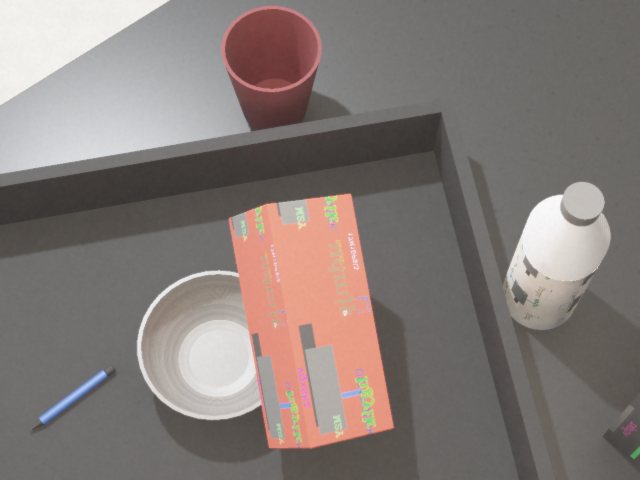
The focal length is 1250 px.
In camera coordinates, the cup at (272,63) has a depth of 1143mm.
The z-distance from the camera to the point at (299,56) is 1120mm.
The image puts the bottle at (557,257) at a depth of 942mm.
